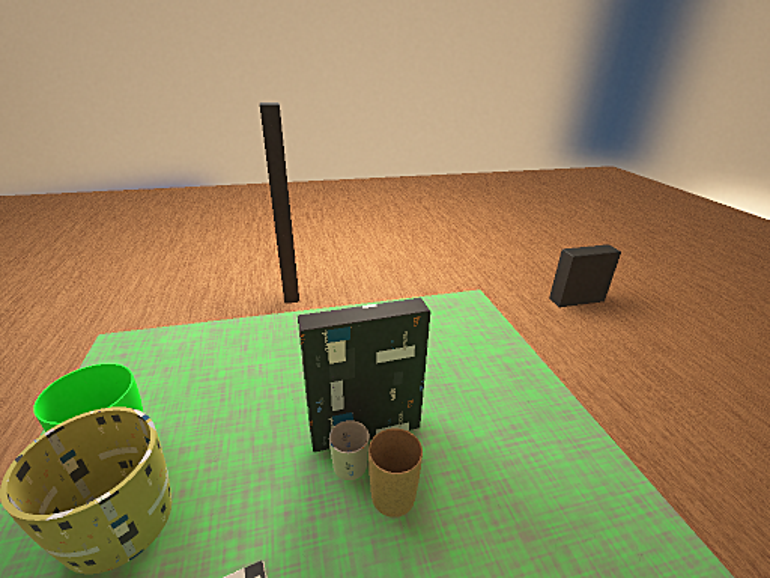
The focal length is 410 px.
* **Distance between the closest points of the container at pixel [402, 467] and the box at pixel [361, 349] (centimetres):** 5.5
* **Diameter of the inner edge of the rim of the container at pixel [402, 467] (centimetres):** 5.5
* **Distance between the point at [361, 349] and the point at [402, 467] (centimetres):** 15.3
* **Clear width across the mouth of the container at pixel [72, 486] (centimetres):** 11.5
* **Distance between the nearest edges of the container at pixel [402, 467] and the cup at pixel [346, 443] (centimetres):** 1.5
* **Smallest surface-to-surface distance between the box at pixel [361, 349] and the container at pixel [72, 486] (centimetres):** 15.7
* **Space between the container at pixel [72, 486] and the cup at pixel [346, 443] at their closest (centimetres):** 17.5
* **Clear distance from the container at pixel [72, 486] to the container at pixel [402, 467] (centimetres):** 21.3
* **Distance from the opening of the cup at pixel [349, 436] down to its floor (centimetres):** 4.8
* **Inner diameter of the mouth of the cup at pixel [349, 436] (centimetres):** 4.4
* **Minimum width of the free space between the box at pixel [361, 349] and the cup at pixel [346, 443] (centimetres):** 0.6
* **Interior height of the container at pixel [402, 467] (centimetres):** 7.8
